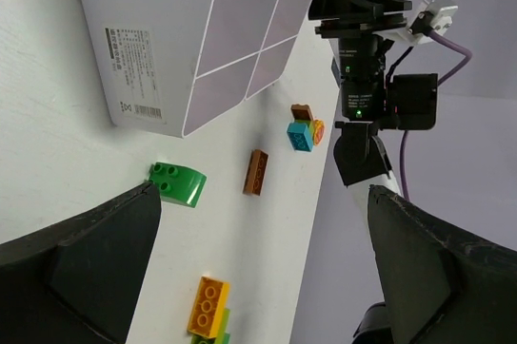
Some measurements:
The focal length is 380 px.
Q1. Is the green lego at 180,184 in the direction the gripper goes when it moves right in the camera image?
A1. No

Q2. If an editor dragged the two together until they overlapped, respecting occlusion by depth, which of the brown lego at 256,170 or the green lego at 180,184 would stay fully visible?
A2. The green lego

